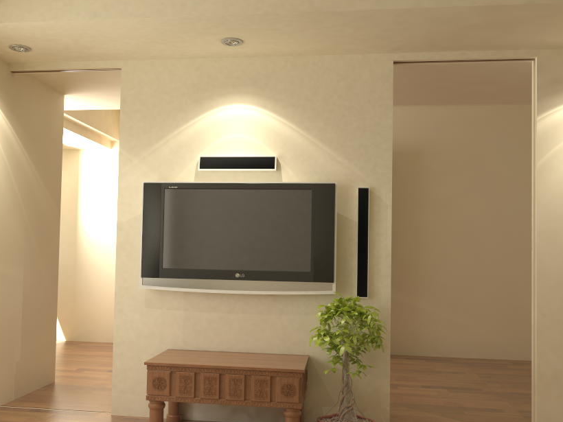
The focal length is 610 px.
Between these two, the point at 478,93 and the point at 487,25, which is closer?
the point at 487,25

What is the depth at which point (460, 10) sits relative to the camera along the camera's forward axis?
11.6 feet

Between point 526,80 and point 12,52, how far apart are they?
12.9ft

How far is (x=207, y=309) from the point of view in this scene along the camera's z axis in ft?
14.1

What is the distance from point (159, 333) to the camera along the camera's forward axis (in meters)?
4.32

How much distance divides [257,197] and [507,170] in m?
4.23

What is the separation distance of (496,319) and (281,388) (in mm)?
4353

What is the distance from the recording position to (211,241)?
4216mm

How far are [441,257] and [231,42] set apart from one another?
428cm

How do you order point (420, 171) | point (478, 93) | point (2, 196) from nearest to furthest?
1. point (2, 196)
2. point (478, 93)
3. point (420, 171)

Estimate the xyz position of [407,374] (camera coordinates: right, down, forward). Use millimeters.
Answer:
(1266, 1645, 6151)

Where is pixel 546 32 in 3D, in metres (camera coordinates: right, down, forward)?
(1.65, -1.11, 3.89)

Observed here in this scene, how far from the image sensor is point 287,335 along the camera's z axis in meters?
4.23

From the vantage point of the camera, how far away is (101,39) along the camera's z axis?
13.3 feet

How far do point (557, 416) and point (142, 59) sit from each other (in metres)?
3.77

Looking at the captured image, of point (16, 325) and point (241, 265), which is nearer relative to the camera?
point (241, 265)

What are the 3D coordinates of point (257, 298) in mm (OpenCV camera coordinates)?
(-167, 615, 4273)

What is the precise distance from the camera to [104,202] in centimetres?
781

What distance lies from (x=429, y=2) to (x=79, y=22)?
2.10 m

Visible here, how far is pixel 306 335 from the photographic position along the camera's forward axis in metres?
4.22

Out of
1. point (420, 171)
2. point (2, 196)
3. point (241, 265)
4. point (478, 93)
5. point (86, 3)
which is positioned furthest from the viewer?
point (420, 171)

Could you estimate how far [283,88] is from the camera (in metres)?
4.36

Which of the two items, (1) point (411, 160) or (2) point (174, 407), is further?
(1) point (411, 160)
